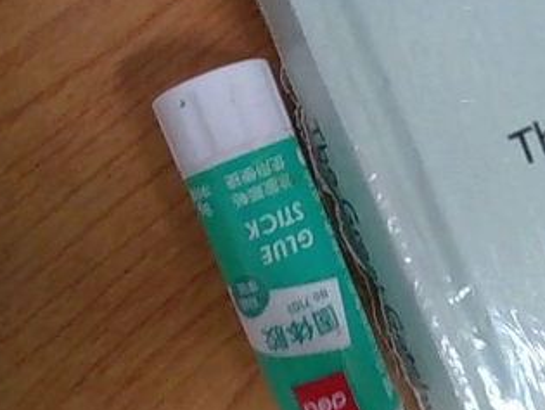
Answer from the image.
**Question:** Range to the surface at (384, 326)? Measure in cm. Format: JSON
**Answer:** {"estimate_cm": 11.8}

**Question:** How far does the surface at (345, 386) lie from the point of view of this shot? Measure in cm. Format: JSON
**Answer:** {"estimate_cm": 10.2}

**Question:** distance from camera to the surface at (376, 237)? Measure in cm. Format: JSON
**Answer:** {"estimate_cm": 10.7}

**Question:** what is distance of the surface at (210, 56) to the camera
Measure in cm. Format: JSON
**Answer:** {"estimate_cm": 11.8}

